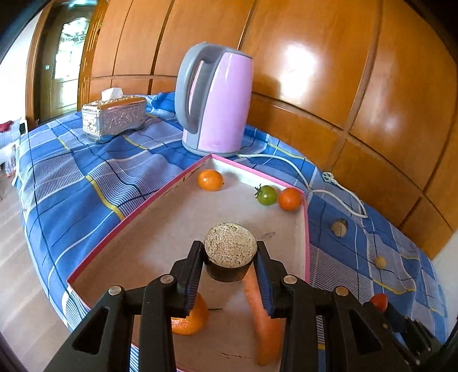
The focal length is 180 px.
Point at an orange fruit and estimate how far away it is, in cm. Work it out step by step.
Location: (210, 180)
Endpoints: (197, 180), (223, 180)
Apparent size = 223 - 197 = 26 px
True size: about 3.9 cm
Depth = focal length * true size / apparent size = 180 * 3.9 / 26 = 27.0 cm
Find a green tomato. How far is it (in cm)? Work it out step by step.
Location: (266, 194)
Endpoints: (255, 194), (277, 195)
Apparent size = sqrt((277 - 255)^2 + (195 - 194)^2) = 22 px
True size: about 3.5 cm
Depth = focal length * true size / apparent size = 180 * 3.5 / 22 = 28.6 cm
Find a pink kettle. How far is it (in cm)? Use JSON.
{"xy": [212, 102], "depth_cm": 30.1}
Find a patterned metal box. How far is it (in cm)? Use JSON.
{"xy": [105, 119], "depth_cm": 31.3}
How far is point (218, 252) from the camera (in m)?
0.10
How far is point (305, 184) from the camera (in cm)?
39.7
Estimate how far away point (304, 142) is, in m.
0.47
